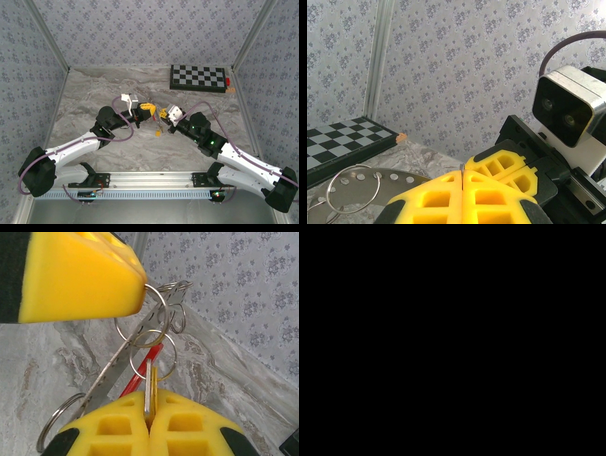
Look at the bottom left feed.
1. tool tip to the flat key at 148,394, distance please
1.7 centimetres
